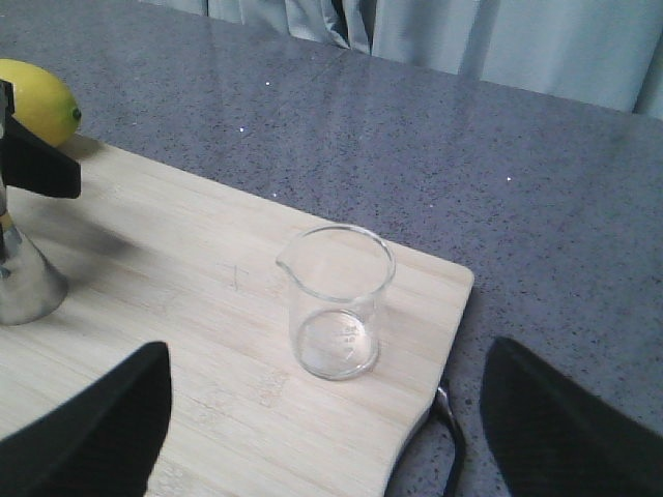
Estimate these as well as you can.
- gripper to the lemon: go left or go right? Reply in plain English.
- Left, judging by the image.
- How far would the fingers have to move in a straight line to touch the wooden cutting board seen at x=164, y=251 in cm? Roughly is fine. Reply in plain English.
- Approximately 22 cm.
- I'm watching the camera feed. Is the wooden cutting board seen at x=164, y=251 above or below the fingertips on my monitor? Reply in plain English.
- The wooden cutting board seen at x=164, y=251 appears above the fingertips in the photo.
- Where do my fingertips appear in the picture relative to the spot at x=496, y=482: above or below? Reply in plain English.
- The fingertips appear above the spot at x=496, y=482 in the picture.
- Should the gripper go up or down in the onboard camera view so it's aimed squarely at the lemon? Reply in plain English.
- In the picture, up.
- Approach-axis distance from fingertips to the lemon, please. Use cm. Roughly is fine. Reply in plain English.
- Still 25 cm.
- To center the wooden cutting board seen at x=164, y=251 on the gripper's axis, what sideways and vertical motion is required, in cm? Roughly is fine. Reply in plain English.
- It's 10 cm to the left and 4 cm down.
